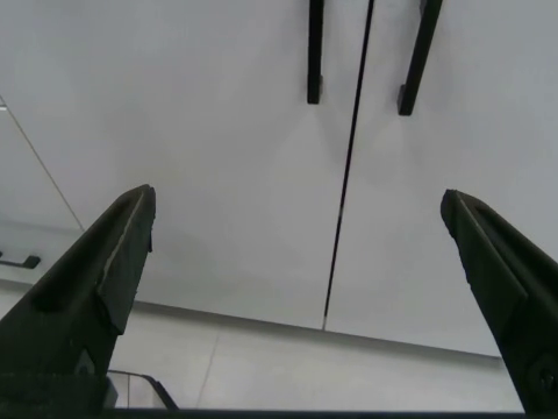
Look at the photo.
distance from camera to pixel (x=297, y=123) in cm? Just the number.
38.5
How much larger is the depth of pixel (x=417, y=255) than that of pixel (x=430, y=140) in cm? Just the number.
13.1
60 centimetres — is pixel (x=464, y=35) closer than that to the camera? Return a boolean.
true
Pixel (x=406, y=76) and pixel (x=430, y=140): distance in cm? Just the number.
7.3
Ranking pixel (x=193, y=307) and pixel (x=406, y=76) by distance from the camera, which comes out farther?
pixel (x=193, y=307)
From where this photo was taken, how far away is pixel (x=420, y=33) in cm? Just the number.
28.8
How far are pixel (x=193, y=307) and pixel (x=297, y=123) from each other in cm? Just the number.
47.9
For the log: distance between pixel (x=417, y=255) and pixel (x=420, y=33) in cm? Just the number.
29.8
